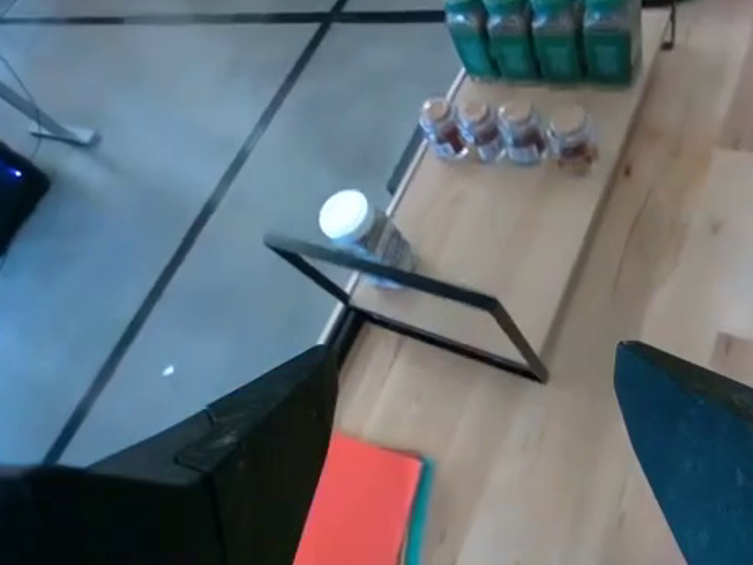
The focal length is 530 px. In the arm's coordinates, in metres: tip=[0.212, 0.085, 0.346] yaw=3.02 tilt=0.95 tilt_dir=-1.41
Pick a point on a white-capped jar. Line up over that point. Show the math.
White-capped jar: at (359, 229)
Where the gripper would land: (613, 533)
Offset right in the picture ≈ -0.142 m
Offset up in the picture ≈ 0.209 m
Picture right, in the arm's axes = (cos(yaw), sin(yaw)) = (cos(3.02), sin(3.02)) = (-0.993, 0.121)
Picture up, in the arm's axes = (-sin(yaw), cos(yaw)) = (-0.121, -0.993)
Move = offset right · picture right + offset up · picture up = -0.142 · (-0.993, 0.121) + 0.209 · (-0.121, -0.993) = (0.116, -0.225) m
Goal = tip + move = (0.212, 0.085) + (0.116, -0.225) = (0.328, -0.140) m
Length of the move = √(0.116² + (-0.225)²) = 0.253 m
Lined up before moving (within 0.02 m)? 0.253 ≥ 0.02, so no
